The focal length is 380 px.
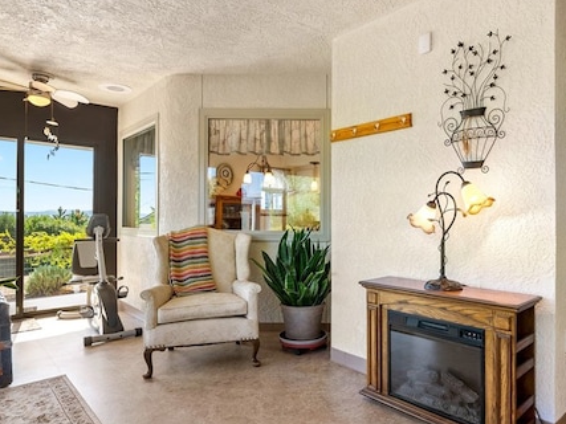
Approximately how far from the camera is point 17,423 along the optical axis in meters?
2.31

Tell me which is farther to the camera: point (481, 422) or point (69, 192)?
point (69, 192)

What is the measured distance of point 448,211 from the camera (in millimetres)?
2288

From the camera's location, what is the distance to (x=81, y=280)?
451 cm

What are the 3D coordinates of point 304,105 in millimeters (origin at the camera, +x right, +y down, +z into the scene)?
(244, -1095, 4007)

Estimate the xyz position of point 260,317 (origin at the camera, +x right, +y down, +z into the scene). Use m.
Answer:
(-0.21, 1.10, 3.97)

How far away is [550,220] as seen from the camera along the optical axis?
1.81 metres

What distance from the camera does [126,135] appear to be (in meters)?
5.13

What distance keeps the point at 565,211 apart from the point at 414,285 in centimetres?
91

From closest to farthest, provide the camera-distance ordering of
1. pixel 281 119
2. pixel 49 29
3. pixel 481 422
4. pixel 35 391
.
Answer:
pixel 481 422
pixel 35 391
pixel 49 29
pixel 281 119

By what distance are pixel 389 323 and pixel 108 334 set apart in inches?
112

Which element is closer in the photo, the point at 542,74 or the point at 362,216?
the point at 542,74

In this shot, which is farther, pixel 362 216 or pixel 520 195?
pixel 362 216

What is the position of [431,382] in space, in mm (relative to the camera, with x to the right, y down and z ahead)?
(852, 975, 2036)

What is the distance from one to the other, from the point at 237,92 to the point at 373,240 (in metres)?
2.30

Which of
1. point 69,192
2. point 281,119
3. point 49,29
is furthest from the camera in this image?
point 69,192

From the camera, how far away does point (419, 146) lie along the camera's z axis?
2.48m

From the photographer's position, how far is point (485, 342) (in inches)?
69.2

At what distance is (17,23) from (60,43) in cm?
33

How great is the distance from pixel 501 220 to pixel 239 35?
2440 millimetres

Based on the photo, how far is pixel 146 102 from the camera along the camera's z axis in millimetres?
4705

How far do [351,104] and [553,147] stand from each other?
1524 millimetres

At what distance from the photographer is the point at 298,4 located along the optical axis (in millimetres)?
2678
